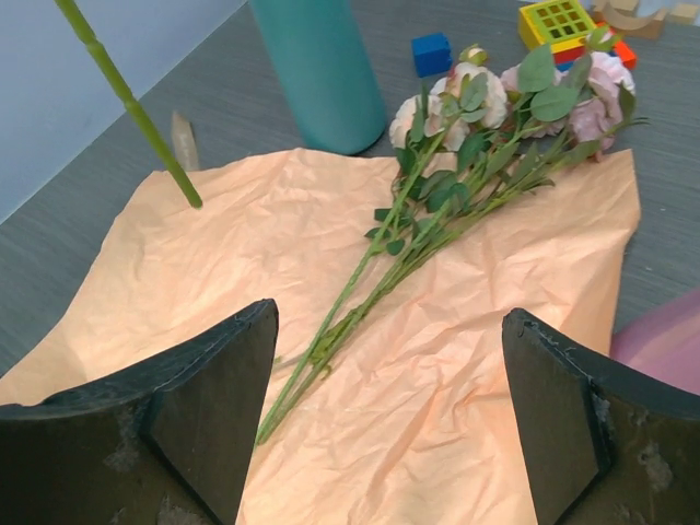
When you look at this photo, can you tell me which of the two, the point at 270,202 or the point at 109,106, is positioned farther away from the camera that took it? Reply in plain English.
When the point at 270,202 and the point at 109,106 are compared by camera distance, the farther is the point at 109,106.
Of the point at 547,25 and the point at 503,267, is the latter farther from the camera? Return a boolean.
false
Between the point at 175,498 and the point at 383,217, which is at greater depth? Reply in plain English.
Of the pair the point at 175,498 and the point at 383,217, the one farther out is the point at 383,217.
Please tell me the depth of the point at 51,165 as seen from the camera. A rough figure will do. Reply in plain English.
The point at 51,165 lies at roughly 71 centimeters from the camera.
